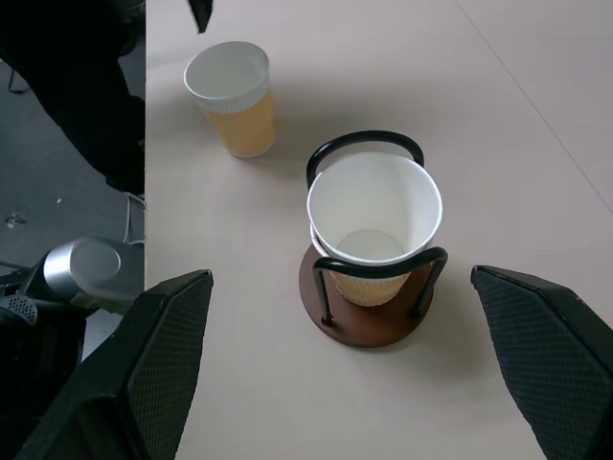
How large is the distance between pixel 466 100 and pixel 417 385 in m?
0.295

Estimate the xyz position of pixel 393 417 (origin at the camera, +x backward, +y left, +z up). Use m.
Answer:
(-0.258, -0.064, -0.131)

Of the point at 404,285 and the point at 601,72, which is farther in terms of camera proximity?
the point at 601,72

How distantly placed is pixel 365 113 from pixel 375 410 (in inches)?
11.29

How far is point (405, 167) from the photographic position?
0.714 feet

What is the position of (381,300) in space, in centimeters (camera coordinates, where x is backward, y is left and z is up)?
(-27.4, -5.9, -5.3)

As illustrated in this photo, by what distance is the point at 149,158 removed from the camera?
401mm

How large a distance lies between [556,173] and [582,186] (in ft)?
0.078

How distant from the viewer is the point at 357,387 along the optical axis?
0.271 m

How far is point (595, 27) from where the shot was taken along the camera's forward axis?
1.401ft

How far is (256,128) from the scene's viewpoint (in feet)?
1.156

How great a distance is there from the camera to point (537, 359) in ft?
0.246

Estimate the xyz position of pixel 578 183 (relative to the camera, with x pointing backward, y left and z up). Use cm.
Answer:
(-33.4, -25.1, 4.0)

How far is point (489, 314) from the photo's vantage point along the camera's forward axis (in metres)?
0.097

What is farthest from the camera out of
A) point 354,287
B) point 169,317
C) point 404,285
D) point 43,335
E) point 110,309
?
point 110,309

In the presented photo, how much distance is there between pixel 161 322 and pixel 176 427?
0.073ft

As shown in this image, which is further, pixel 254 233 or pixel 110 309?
pixel 110 309

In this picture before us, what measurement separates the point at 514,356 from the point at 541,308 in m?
0.016

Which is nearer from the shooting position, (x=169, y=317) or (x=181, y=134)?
(x=169, y=317)

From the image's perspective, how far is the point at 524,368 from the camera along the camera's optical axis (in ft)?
0.261

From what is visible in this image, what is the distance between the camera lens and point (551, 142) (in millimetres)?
359

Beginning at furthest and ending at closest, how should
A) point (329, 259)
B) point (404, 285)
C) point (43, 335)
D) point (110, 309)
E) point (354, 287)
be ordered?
point (110, 309), point (43, 335), point (404, 285), point (354, 287), point (329, 259)

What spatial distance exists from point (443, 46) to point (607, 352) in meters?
0.460
